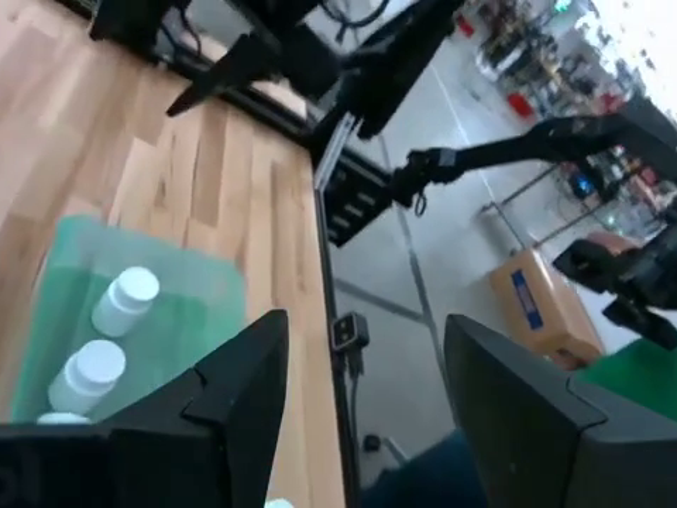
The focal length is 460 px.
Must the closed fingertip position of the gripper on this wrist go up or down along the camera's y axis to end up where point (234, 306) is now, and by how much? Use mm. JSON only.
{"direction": "down", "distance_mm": 38}

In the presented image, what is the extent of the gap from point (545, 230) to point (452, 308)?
7.460ft

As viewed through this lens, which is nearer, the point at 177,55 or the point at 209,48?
the point at 177,55

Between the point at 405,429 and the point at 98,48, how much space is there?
6.115 ft

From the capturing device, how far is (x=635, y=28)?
512.6 centimetres

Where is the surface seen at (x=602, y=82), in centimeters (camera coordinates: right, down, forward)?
(305.9, -198.4, 530.6)

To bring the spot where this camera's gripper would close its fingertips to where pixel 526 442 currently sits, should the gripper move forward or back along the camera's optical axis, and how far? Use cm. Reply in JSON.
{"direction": "back", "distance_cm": 3.9}

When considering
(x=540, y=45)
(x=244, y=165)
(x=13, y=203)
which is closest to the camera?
(x=13, y=203)

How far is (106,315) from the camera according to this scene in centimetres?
41.7

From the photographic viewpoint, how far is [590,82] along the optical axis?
17.654 ft

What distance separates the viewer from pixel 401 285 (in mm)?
2736

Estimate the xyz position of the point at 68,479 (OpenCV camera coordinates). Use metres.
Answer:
(-0.021, 0.017, 0.034)

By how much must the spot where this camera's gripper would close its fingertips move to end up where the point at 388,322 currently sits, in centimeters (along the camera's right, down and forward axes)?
(25.4, 34.1, 230.7)

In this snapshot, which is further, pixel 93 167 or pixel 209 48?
pixel 209 48

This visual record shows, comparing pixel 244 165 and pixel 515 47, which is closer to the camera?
pixel 244 165

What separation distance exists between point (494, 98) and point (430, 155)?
5634 millimetres

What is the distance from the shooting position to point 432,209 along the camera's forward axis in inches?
148.00

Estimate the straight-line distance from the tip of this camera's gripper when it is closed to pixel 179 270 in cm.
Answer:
42.4

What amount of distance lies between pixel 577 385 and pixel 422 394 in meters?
2.32

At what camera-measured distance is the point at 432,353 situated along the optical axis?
8.315 feet

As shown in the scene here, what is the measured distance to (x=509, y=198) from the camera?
4.65 m

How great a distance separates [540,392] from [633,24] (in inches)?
258.41

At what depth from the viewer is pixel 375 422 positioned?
1.93 metres

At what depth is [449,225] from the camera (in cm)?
381.2

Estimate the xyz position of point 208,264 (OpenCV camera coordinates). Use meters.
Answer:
(-0.141, 0.011, 0.491)

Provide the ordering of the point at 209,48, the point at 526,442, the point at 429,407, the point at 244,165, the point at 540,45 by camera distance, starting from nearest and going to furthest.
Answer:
the point at 526,442, the point at 244,165, the point at 209,48, the point at 429,407, the point at 540,45

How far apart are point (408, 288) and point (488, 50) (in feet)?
15.01
